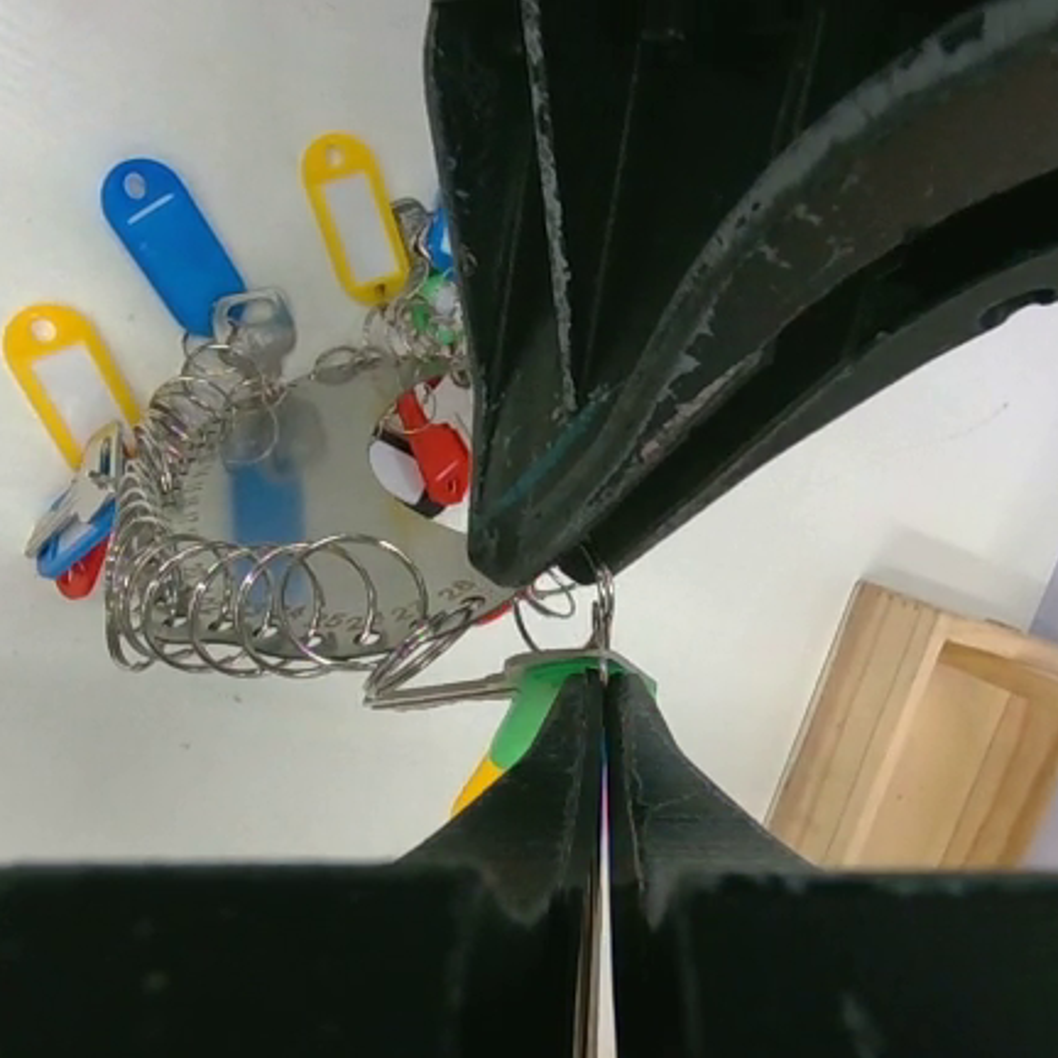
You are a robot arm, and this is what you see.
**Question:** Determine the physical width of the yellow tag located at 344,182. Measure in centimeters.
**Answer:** 2.2 cm

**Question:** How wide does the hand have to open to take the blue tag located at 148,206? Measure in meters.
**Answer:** 0.020 m

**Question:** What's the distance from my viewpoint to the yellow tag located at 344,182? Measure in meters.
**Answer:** 0.275 m

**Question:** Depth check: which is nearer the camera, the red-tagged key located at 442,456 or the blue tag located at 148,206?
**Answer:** the blue tag

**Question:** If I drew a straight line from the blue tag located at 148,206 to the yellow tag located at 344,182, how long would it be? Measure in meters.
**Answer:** 0.056 m

